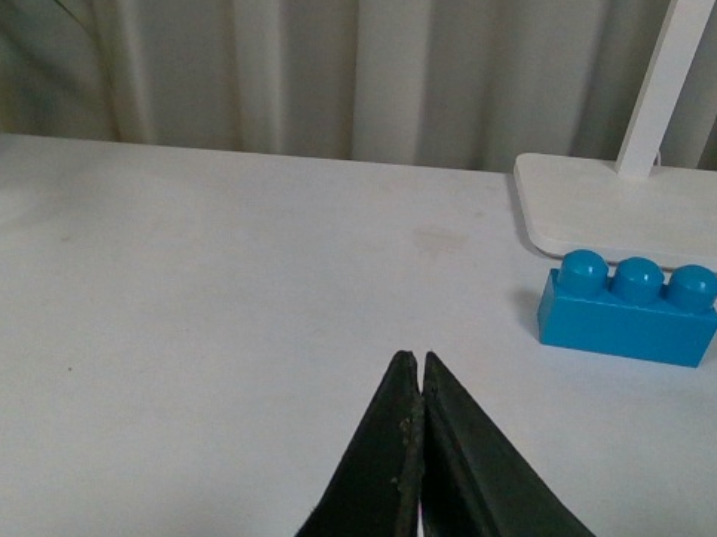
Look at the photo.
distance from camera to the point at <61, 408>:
31.1 cm.
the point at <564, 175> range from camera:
54.2 cm.
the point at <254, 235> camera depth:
46.3 cm.
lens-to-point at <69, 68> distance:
62.4 cm.
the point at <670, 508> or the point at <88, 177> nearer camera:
The point at <670, 508>.
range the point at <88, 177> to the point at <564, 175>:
43.3 cm.
